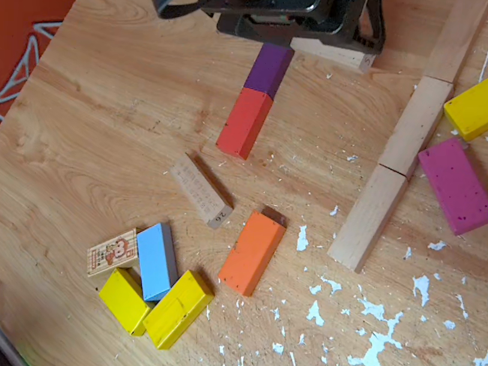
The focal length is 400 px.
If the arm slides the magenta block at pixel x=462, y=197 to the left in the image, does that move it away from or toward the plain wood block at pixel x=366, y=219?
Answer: toward
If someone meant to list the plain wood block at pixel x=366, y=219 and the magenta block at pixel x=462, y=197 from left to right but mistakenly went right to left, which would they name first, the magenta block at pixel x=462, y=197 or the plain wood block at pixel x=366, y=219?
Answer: the magenta block
